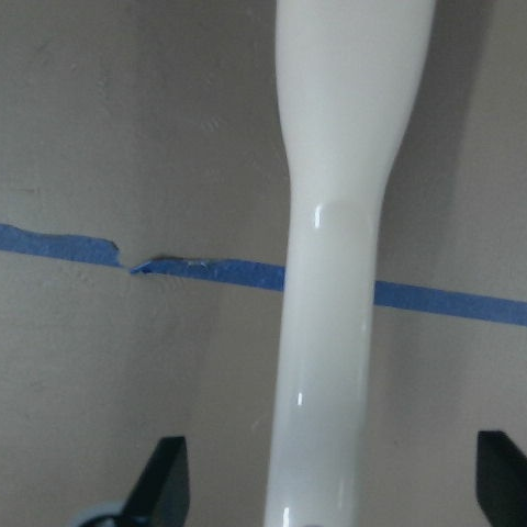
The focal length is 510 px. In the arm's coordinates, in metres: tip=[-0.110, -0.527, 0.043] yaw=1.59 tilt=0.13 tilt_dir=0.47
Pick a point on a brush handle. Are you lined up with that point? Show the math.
Brush handle: pixel (350, 55)
Where the gripper would land: (328, 448)
Gap right in the image: about 0.005 m
Gap up in the image: about 0.114 m
Image right, in the arm's axes = (cos(yaw), sin(yaw)) = (cos(1.59), sin(1.59)) = (-0.019, 1.000)
Image up, in the arm's axes = (-sin(yaw), cos(yaw)) = (-1.000, -0.019)
Move = gap right * image right + gap up * image up = 0.005 * (-0.019, 1.000) + 0.114 * (-1.000, -0.019) = (-0.114, 0.003) m
New position = tip + move = (-0.110, -0.527) + (-0.114, 0.003) = (-0.224, -0.524) m
Distance to move = sqrt((-0.114)^2 + 0.003^2) = 0.114 m
Lined up (within 0.02 m)? 0.114 >= 0.02, so no
